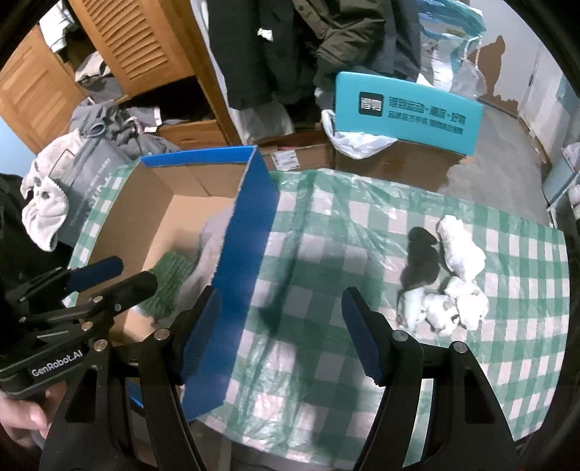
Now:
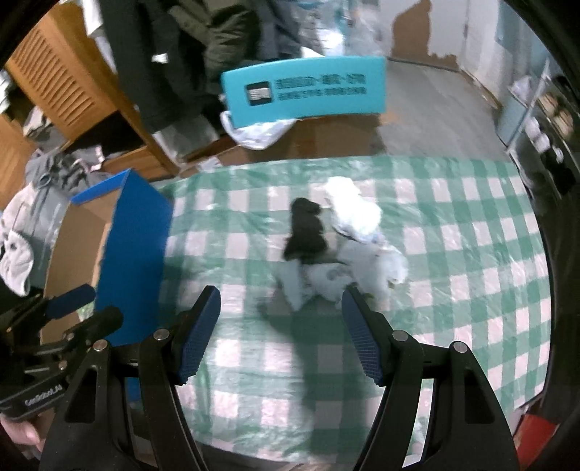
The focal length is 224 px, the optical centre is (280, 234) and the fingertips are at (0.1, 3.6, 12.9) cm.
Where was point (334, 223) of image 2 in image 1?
[446, 259]
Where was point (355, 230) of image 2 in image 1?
[464, 270]
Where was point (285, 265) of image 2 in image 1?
[410, 290]
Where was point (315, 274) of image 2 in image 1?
[432, 303]
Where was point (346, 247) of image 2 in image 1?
[452, 283]
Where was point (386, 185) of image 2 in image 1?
[480, 232]
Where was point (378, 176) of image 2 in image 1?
[476, 223]
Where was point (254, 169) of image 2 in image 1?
[377, 186]
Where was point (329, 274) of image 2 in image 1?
[444, 305]
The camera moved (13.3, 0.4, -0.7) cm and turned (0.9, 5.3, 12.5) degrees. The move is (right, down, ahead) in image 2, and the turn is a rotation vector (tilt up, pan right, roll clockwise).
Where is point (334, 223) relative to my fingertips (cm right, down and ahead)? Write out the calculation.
In image 1: (446, 259)
Lens distortion: too large to triangulate
Depth ~ 26.0 cm
Right of the camera = (x - centre x) * depth / focal length = (334 - 280) * 26.0 / 224 = 6.3 cm
Down from the camera = (y - centre y) * depth / focal length = (223 - 234) * 26.0 / 224 = -1.3 cm
From the fingertips = (right, down, depth) - fingertips = (6.3, -1.3, 26.0) - (0.1, 3.6, 12.9) = (6.2, -4.9, 13.1) cm
Would the fingertips close on that exact spot? no
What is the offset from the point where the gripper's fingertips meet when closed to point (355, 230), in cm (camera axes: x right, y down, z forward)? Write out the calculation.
In image 1: (464, 270)
Lens distortion: too large to triangulate
Depth ~ 22.9 cm
Right of the camera ~ 8.0 cm
Down from the camera ~ -0.4 cm
From the fingertips = (right, down, depth) - fingertips = (8.0, -0.4, 22.9) - (0.1, 3.6, 12.9) = (7.9, -4.0, 10.0) cm
Would the fingertips close on that exact spot? no
